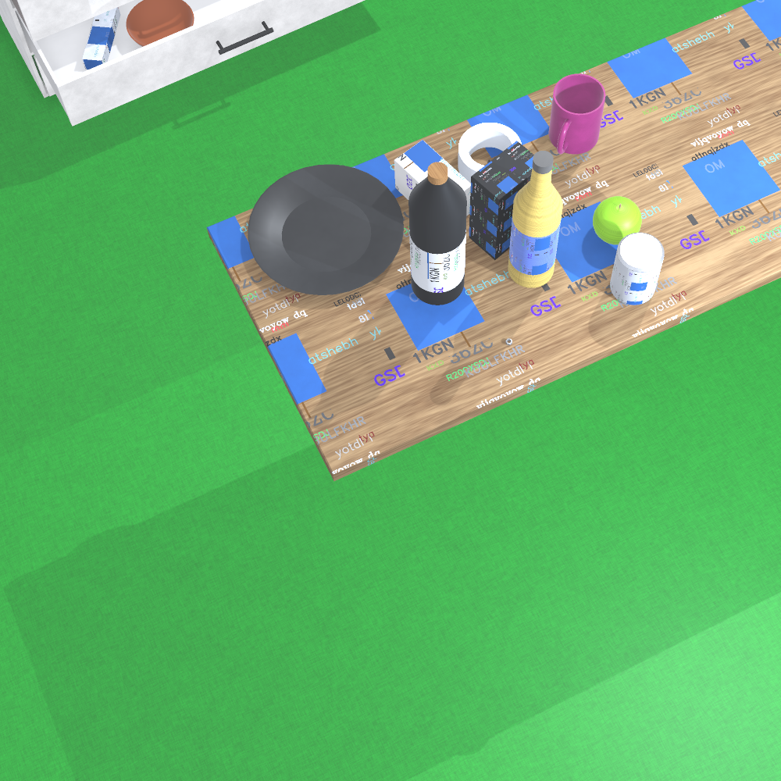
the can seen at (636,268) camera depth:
7.1 feet
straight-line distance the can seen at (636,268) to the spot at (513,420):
2.7 feet
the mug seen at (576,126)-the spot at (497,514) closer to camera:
the mug seen at (576,126)
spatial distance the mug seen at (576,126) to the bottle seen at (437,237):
1.3 feet
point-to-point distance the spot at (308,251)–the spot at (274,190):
0.4 feet
